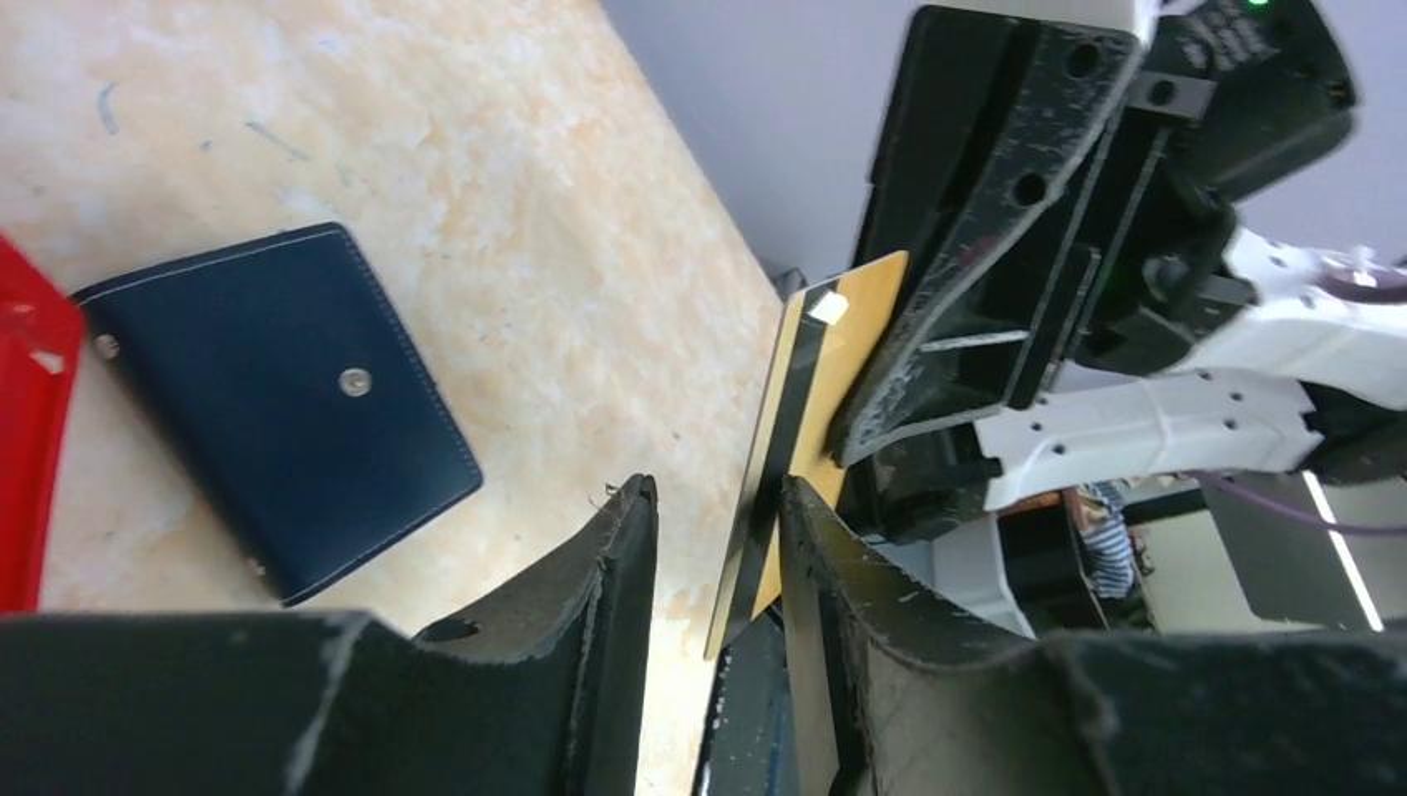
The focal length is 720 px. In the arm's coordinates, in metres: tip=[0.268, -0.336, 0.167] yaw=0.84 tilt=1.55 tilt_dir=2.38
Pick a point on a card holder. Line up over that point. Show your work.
Card holder: pixel (251, 339)
Going straight down, the gripper lands at: (318, 643)
Offset right in the picture ≈ -0.061 m
Offset up in the picture ≈ 0.069 m
Picture right, in the arm's axes = (cos(yaw), sin(yaw)) = (cos(0.84), sin(0.84)) = (0.667, 0.745)
Picture up, in the arm's axes = (-sin(yaw), cos(yaw)) = (-0.745, 0.667)
Move = offset right * picture right + offset up * picture up = -0.061 * (0.667, 0.745) + 0.069 * (-0.745, 0.667) = (-0.092, 0.001) m
New position = tip + move = (0.268, -0.336) + (-0.092, 0.001) = (0.176, -0.335) m
Distance to move = sqrt((-0.092)^2 + 0.001^2) = 0.092 m
Lined up before moving (within 0.02 m)? 0.092 >= 0.02, so no
